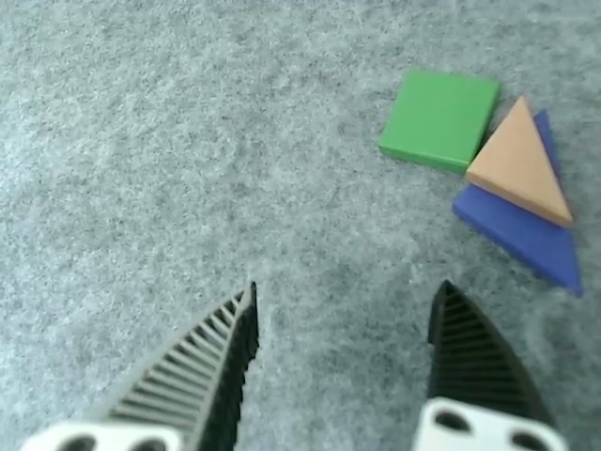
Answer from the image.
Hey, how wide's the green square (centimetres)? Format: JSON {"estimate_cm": 3.5}
